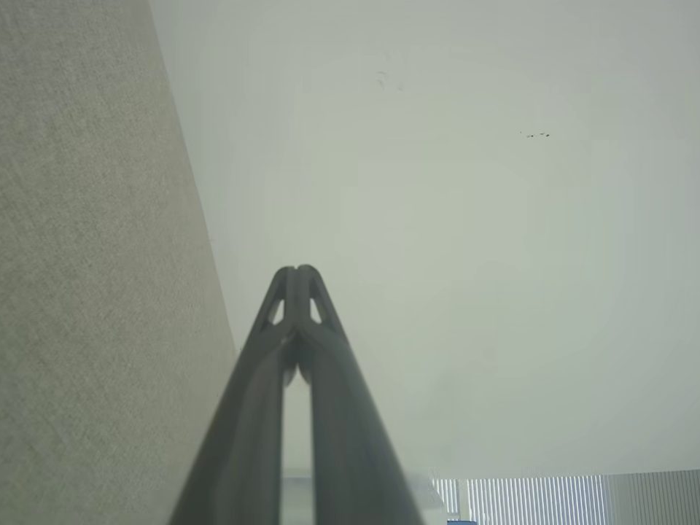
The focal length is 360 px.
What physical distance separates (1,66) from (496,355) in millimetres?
930

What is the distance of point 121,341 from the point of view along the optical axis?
8.71 inches

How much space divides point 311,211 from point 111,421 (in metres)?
0.47

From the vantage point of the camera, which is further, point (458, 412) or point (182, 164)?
point (458, 412)

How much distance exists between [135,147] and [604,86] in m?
0.64

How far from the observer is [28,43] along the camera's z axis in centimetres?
14.9

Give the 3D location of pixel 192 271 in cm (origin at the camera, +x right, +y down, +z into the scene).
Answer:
(-15.9, 0.9, 34.6)

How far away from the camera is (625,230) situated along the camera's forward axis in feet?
2.26

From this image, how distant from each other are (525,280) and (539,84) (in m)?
0.36

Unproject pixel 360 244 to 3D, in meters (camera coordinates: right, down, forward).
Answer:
(0.018, -0.036, 0.686)

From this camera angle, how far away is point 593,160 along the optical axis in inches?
24.18

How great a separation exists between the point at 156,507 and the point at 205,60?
53.1 centimetres

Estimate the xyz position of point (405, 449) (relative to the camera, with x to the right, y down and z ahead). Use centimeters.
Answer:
(15.9, 54.4, 107.8)

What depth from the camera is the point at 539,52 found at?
0.52 metres

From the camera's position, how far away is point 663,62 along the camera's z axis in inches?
20.83

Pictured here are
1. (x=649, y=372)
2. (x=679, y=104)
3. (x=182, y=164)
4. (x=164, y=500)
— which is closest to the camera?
(x=164, y=500)

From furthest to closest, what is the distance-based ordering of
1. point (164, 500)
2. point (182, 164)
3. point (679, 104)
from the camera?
point (679, 104) → point (182, 164) → point (164, 500)

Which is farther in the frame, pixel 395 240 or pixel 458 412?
pixel 458 412

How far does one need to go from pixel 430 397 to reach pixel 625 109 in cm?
71.8

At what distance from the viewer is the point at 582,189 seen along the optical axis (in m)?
0.64

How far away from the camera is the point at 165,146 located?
304 millimetres

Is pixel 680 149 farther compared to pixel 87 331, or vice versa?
pixel 680 149

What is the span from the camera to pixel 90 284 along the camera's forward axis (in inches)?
7.56
